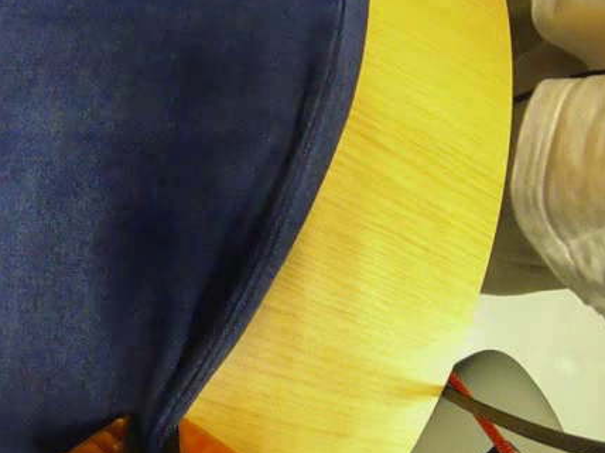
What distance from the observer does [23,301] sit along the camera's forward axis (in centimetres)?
10.2

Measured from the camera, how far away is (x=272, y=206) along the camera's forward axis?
4.91 inches

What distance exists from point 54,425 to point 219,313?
0.195 feet

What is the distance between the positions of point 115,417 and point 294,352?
0.180 ft

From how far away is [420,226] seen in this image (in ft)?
0.47

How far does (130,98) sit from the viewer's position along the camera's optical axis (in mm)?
118

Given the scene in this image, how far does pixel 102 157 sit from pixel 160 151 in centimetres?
1.6

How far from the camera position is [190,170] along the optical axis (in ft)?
0.39

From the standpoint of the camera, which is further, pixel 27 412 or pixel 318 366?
pixel 318 366

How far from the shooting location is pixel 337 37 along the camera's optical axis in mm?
140

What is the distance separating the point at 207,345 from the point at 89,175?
6.2 cm

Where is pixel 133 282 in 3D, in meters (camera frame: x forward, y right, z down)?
(0.112, -0.044, 0.017)

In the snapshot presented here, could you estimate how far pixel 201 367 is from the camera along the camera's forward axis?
113 millimetres

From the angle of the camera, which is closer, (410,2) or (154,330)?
(154,330)

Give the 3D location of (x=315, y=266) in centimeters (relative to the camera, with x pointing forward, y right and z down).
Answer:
(13.0, 0.4, 1.3)

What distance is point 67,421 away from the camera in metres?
0.10

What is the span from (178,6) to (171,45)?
0.02 meters

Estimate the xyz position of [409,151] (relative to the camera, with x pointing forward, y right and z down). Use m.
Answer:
(0.146, 0.036, -0.028)

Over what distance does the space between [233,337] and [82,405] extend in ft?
0.15

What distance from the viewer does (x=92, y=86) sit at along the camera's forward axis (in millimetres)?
115

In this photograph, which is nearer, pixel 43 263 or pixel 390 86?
pixel 43 263
